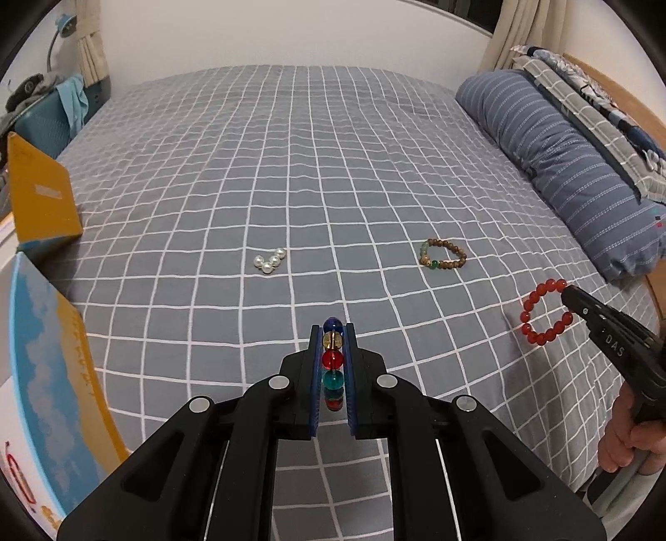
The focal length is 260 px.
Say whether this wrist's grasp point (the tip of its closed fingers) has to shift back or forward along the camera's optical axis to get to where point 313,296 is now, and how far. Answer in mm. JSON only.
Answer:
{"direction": "forward", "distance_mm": 113}

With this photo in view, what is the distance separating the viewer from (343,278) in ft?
0.855

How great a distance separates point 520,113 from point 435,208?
0.562 meters

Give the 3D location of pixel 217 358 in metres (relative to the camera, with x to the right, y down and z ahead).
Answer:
(-0.096, 0.072, 0.193)

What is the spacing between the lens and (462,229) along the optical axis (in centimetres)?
34.2

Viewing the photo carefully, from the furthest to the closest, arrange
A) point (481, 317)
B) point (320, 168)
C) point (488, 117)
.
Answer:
point (488, 117) → point (320, 168) → point (481, 317)

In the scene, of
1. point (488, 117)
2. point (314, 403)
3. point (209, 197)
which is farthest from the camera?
point (488, 117)

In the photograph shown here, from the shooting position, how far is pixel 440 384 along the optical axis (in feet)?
0.659

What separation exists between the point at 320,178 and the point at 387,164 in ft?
0.491

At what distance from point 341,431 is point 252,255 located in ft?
0.636

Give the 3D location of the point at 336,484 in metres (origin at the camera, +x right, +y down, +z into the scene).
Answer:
(0.003, 0.162, 0.147)

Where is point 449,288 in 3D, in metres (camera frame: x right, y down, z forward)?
(0.133, 0.017, 0.268)

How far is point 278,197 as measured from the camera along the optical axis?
0.332 metres

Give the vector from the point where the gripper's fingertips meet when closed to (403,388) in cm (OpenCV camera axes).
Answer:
(2.1, -0.1, -6.3)

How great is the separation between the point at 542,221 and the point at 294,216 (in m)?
0.519

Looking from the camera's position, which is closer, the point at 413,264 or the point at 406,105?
the point at 413,264

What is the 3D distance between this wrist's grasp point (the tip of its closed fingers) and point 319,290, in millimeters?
120

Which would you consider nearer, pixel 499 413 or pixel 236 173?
pixel 499 413

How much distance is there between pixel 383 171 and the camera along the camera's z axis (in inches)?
16.57

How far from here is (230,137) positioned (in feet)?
1.449

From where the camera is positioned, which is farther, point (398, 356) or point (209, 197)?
point (209, 197)

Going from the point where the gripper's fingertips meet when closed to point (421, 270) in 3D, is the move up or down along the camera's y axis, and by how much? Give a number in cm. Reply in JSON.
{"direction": "up", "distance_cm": 3.8}

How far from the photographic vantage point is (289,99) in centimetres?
59.8

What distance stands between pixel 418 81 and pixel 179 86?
914 mm

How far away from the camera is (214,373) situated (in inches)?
7.27

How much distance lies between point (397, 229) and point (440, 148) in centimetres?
37.5

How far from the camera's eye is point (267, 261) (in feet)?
0.844
